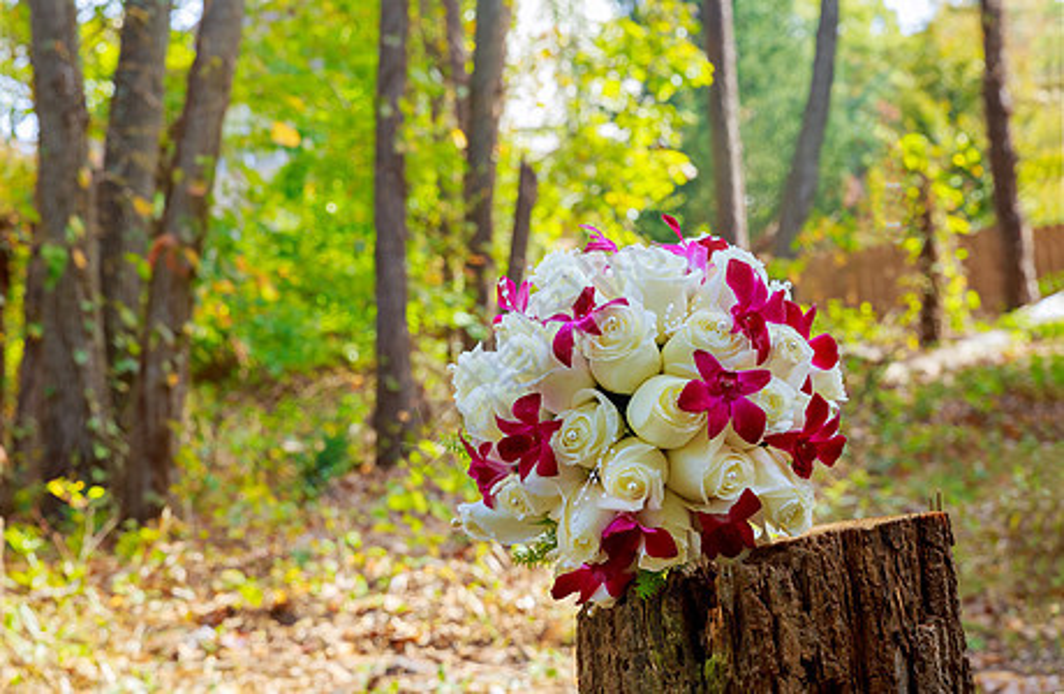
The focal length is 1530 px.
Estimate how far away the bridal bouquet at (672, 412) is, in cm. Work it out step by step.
Edges: (452, 395), (846, 395)
Physical span ≈ 26.1 cm
Apparent span = 846 - 452 = 394 px
Depth = focal length · physical span / apparent span = 1530 · 26.1 / 394 = 101.4 cm
